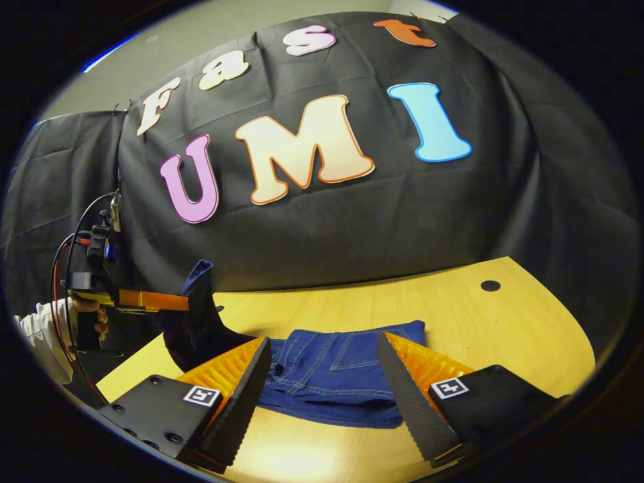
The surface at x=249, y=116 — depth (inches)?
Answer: 21.8
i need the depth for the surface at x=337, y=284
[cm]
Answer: 70.9
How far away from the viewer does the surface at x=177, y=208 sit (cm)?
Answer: 70.0
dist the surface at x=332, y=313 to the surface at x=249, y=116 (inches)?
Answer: 28.9
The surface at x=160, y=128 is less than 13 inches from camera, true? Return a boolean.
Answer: False
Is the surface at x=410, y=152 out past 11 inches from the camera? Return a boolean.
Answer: True
